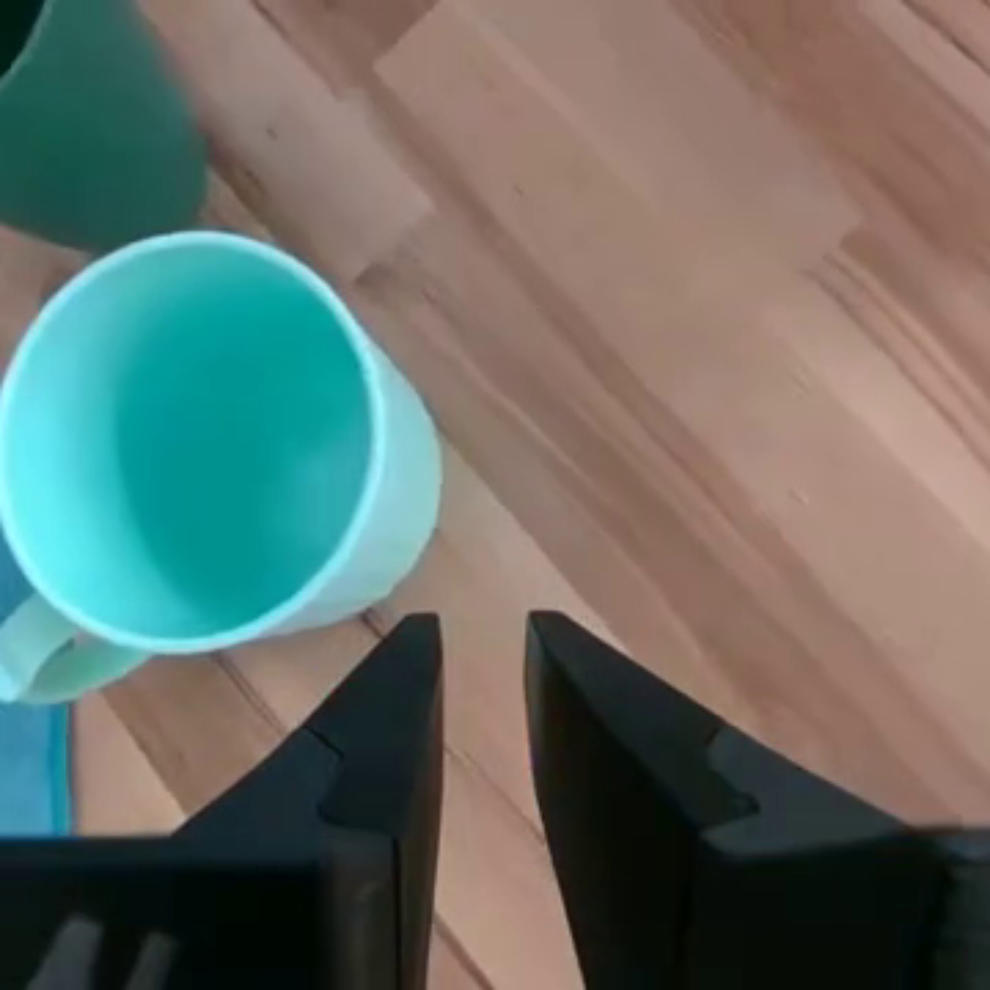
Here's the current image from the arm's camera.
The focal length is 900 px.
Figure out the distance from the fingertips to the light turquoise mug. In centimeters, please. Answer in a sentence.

The distance separating the light turquoise mug from the fingertips is 17.1 cm.

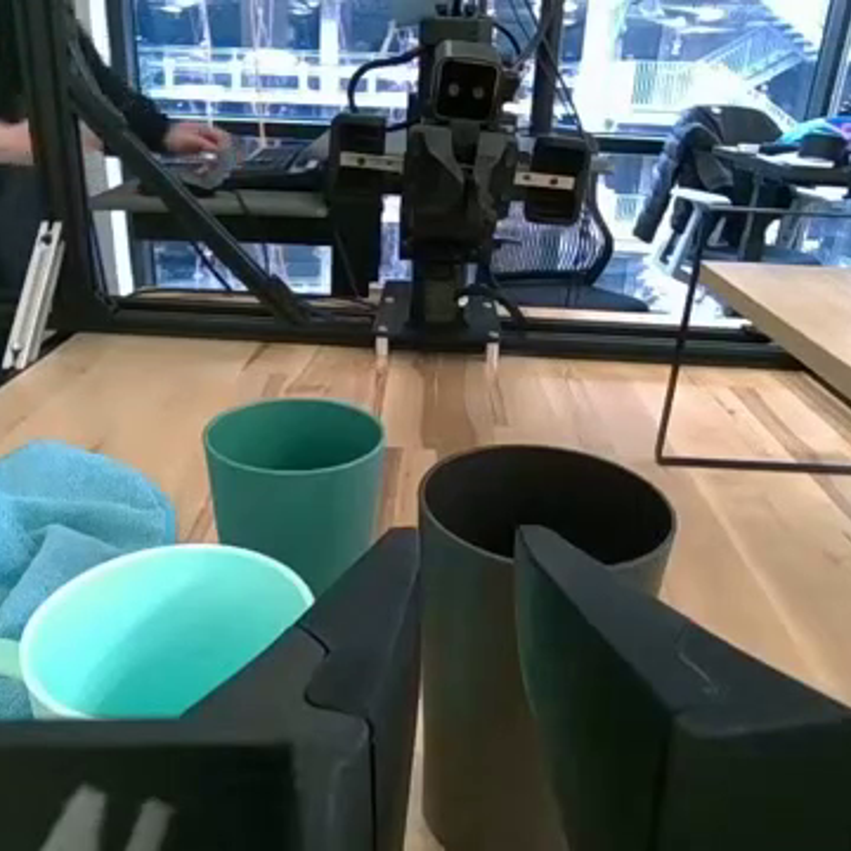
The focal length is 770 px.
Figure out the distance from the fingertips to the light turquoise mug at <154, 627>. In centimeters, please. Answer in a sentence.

The distance separating the light turquoise mug at <154, 627> from the fingertips is 19.6 cm.

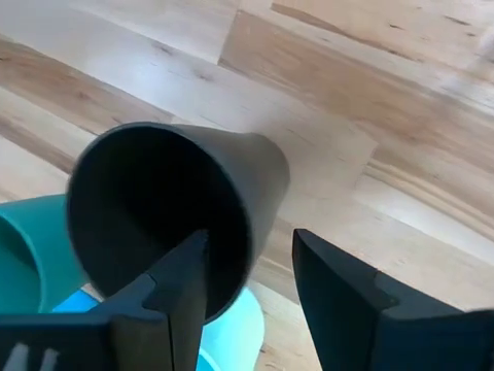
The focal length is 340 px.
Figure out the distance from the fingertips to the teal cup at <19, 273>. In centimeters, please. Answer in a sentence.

The distance separating the teal cup at <19, 273> from the fingertips is 21.2 cm.

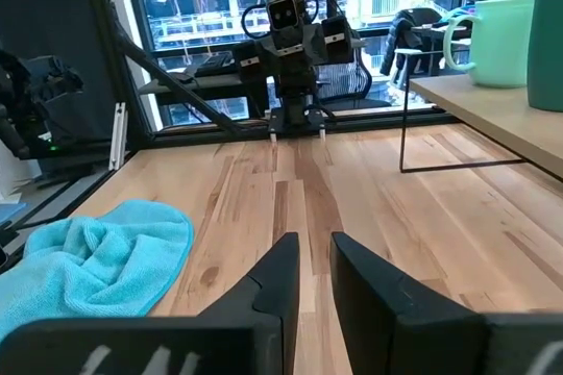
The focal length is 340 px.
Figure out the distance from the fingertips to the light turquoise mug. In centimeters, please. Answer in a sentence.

The distance separating the light turquoise mug from the fingertips is 40.0 cm.

